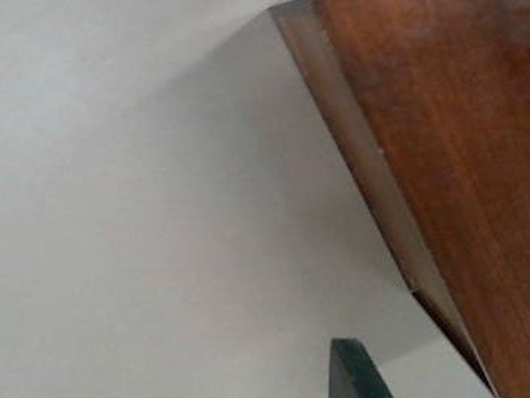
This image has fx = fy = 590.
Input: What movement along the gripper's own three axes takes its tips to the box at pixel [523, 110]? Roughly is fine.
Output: 226 millimeters right, then 67 millimeters up, then 224 millimeters forward
